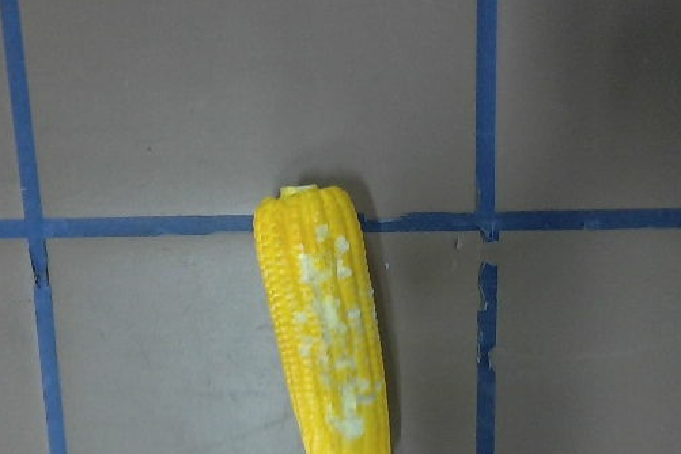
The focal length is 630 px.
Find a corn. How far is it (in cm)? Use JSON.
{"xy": [306, 231], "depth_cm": 28.2}
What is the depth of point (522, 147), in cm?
31.4
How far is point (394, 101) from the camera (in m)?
0.31
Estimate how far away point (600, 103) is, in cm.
30.8
